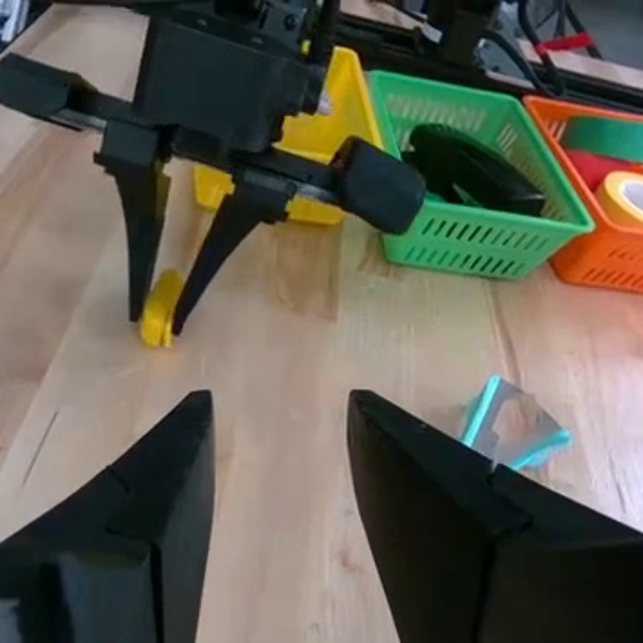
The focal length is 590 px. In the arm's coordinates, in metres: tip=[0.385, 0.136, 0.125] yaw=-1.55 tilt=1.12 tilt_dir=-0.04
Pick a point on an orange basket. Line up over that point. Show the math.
Orange basket: pixel (629, 259)
Going straight down, the gripper lands at: (221, 638)
Offset right in the picture ~ 0.237 m
Offset up in the picture ~ 0.207 m
Picture right, in the arm's axes = (cos(yaw), sin(yaw)) = (cos(-1.55), sin(-1.55)) = (0.021, -1.000)
Picture up, in the arm's axes = (-sin(yaw), cos(yaw)) = (1.000, 0.021)
Move = offset right * picture right + offset up * picture up = 0.237 * (0.021, -1.000) + 0.207 * (1.000, 0.021) = (0.212, -0.233) m
Goal = tip + move = (0.385, 0.136) + (0.212, -0.233) = (0.597, -0.097) m
Distance to move = sqrt(0.212**2 + (-0.233)**2) = 0.315 m
Lined up to begin with (within 0.02 m)? 0.315 >= 0.02, so no
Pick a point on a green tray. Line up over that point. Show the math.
Green tray: pixel (477, 241)
Going straight down, the gripper lands at: (221, 638)
Offset right in the picture ~ 0.137 m
Offset up in the picture ~ 0.200 m
Picture right, in the arm's axes = (cos(yaw), sin(yaw)) = (cos(-1.55), sin(-1.55)) = (0.021, -1.000)
Picture up, in the arm's axes = (-sin(yaw), cos(yaw)) = (1.000, 0.021)
Move = offset right * picture right + offset up * picture up = 0.137 * (0.021, -1.000) + 0.200 * (1.000, 0.021) = (0.203, -0.133) m
Goal = tip + move = (0.385, 0.136) + (0.203, -0.133) = (0.588, 0.003) m
Distance to move = sqrt(0.203**2 + (-0.133)**2) = 0.243 m
Lined up to begin with (within 0.02 m)? 0.243 >= 0.02, so no
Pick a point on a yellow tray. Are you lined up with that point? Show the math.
Yellow tray: pixel (316, 133)
Going straight down, the gripper lands at: (221, 638)
Offset right in the picture ~ 0.059 m
Offset up in the picture ~ 0.328 m
Picture right, in the arm's axes = (cos(yaw), sin(yaw)) = (cos(-1.55), sin(-1.55)) = (0.021, -1.000)
Picture up, in the arm's axes = (-sin(yaw), cos(yaw)) = (1.000, 0.021)
Move = offset right * picture right + offset up * picture up = 0.059 * (0.021, -1.000) + 0.328 * (1.000, 0.021) = (0.329, -0.052) m
Goal = tip + move = (0.385, 0.136) + (0.329, -0.052) = (0.714, 0.084) m
Distance to move = sqrt(0.329**2 + (-0.052)**2) = 0.333 m
Lined up (within 0.02 m)? 0.333 >= 0.02, so no
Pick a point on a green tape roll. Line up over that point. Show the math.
Green tape roll: pixel (622, 138)
Going straight down, the gripper lands at: (221, 638)
Offset right in the picture ~ 0.255 m
Offset up in the picture ~ 0.296 m
Picture right, in the arm's axes = (cos(yaw), sin(yaw)) = (cos(-1.55), sin(-1.55)) = (0.021, -1.000)
Picture up, in the arm's axes = (-sin(yaw), cos(yaw)) = (1.000, 0.021)
Move = offset right * picture right + offset up * picture up = 0.255 * (0.021, -1.000) + 0.296 * (1.000, 0.021) = (0.301, -0.249) m
Goal = tip + move = (0.385, 0.136) + (0.301, -0.249) = (0.686, -0.113) m
Distance to move = sqrt(0.301**2 + (-0.249)**2) = 0.391 m
Lined up to begin with (within 0.02 m)? 0.391 >= 0.02, so no
